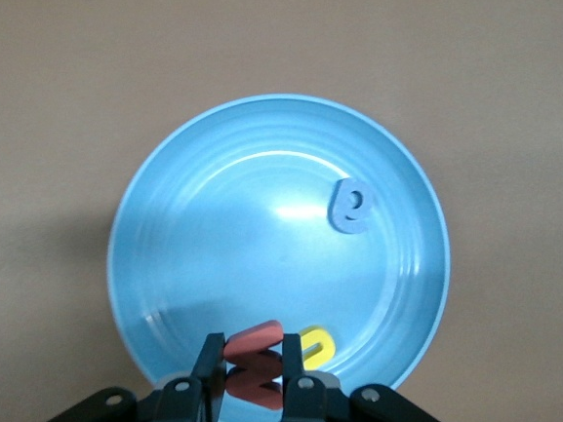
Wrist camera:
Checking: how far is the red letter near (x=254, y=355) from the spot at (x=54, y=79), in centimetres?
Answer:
20.2 centimetres or so.
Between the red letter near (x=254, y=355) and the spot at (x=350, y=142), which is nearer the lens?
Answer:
Looks like the red letter near (x=254, y=355).
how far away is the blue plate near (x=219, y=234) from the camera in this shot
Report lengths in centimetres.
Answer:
The camera is 23.3 centimetres from the blue plate near (x=219, y=234).
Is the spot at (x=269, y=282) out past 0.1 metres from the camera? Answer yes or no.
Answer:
Yes
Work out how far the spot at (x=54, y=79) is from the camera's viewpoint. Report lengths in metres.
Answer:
That's 0.226 metres.
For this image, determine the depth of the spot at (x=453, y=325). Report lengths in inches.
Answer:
It's 10.0 inches away.
